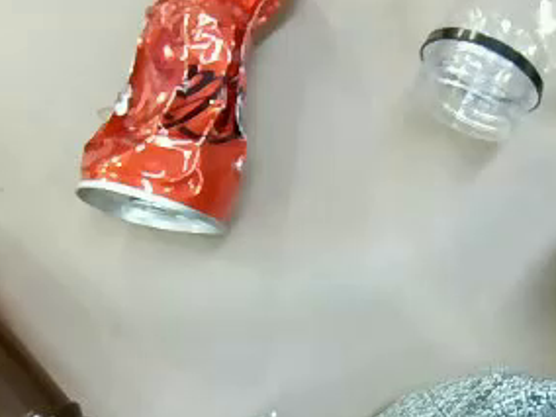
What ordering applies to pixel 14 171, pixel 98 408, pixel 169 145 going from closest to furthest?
pixel 169 145 < pixel 98 408 < pixel 14 171

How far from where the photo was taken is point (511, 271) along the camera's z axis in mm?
246

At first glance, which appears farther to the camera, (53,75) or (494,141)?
(53,75)

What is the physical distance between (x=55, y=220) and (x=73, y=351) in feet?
0.17

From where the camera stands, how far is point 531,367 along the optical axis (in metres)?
0.24

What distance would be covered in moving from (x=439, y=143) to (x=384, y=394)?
94 mm

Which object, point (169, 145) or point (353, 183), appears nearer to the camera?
point (169, 145)

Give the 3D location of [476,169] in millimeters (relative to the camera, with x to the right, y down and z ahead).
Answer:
(73, -16, 257)

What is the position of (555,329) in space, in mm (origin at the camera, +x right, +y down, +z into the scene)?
(100, 41, 239)

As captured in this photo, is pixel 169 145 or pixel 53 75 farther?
pixel 53 75

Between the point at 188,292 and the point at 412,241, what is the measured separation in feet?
0.27

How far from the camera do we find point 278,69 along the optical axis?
276 millimetres

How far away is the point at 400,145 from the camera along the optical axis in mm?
262

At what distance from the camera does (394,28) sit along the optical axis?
0.901ft

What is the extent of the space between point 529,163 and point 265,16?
11.1 cm

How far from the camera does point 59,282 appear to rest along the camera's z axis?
0.27 meters

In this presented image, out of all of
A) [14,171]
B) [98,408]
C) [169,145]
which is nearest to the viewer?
[169,145]

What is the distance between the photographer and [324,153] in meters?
0.27

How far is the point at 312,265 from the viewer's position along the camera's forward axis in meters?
0.26

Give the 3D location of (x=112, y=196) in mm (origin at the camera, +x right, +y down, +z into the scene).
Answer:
(-54, -5, 231)

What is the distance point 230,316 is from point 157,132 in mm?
74

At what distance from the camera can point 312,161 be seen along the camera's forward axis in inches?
10.42

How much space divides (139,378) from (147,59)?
0.378 ft
